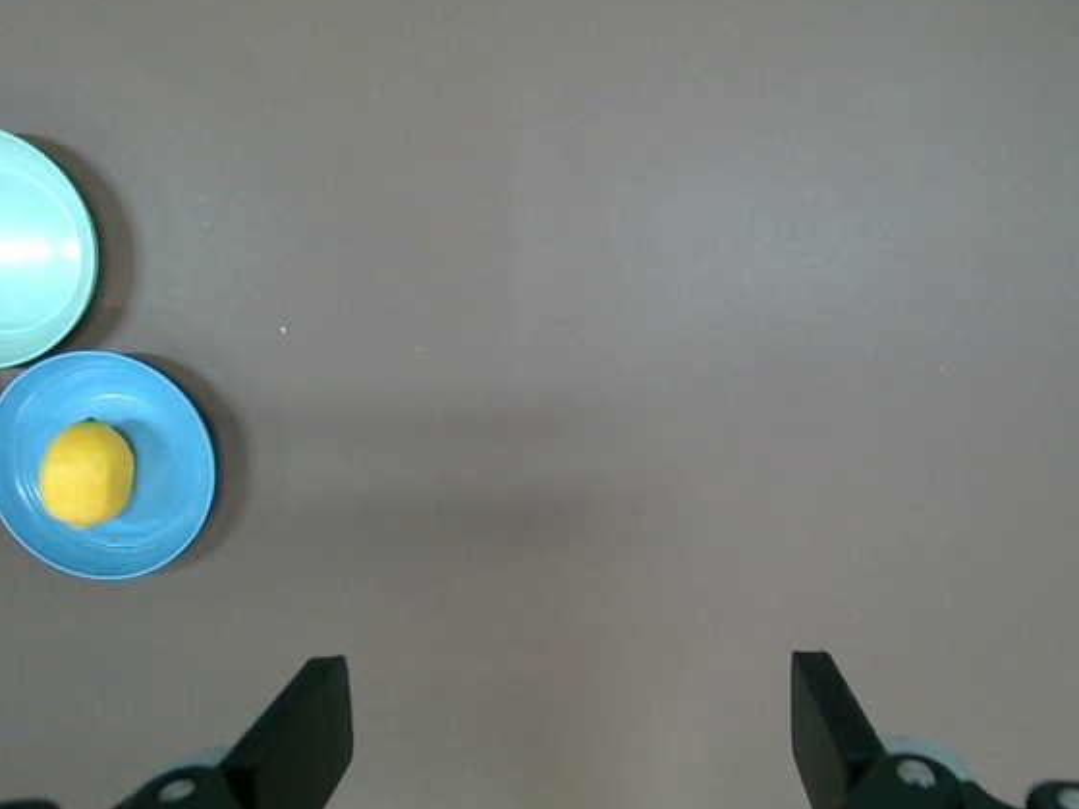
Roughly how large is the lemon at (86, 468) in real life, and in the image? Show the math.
Physical size ≈ 8.6 cm
Edge pixels: (81, 528), (91, 422)
Size in pixels = √((91 − 81)² + (528 − 422)²) = 106 px
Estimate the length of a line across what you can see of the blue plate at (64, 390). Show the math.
Physical size ≈ 19.6 cm
Edge pixels: (107, 354), (107, 578)
Size in pixels = 578 − 354 = 224 px
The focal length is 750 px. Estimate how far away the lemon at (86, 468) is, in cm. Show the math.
Depth = focal length × physical size ÷ size in pixels = 750 × 8.6 ÷ 106 = 60.8 cm
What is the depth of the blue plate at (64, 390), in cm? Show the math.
Depth = focal length × physical size ÷ size in pixels = 750 × 19.6 ÷ 224 = 65.6 cm
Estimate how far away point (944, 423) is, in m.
0.626
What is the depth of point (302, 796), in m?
0.126
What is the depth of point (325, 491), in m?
0.651
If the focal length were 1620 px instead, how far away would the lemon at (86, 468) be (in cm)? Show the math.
Depth = focal length × physical size ÷ size in pixels = 1620 × 8.6 ÷ 106 = 131.4 cm
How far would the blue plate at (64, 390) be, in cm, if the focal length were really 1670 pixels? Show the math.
Depth = focal length × physical size ÷ size in pixels = 1670 × 19.6 ÷ 224 = 146.1 cm
